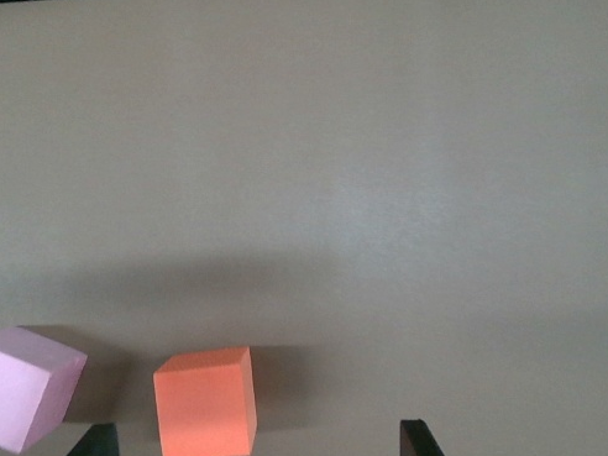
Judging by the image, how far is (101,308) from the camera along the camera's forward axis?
0.371 m

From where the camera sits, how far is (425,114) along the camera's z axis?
38.2cm

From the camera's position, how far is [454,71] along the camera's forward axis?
0.384m

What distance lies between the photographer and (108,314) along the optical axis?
0.371 meters

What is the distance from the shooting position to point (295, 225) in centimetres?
37.7

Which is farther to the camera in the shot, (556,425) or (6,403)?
(556,425)

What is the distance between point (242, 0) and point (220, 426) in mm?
322

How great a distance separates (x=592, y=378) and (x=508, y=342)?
72mm

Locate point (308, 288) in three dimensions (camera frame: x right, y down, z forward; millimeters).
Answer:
(3, 48, 374)

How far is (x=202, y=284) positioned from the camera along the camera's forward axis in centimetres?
37.4

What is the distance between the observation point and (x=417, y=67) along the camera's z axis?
0.384 m

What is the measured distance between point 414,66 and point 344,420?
28.4cm

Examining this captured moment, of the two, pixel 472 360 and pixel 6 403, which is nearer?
pixel 6 403

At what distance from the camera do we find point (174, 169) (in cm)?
37.8

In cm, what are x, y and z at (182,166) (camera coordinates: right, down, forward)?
(-9.6, -4.9, 37.8)

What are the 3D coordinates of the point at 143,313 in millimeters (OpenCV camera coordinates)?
(-127, 68, 372)

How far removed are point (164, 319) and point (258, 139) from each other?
6.32 inches

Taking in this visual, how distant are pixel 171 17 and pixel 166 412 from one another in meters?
0.300

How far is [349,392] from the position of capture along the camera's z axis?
1.213 feet

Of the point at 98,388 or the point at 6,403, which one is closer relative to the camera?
the point at 6,403

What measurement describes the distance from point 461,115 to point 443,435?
25.2cm
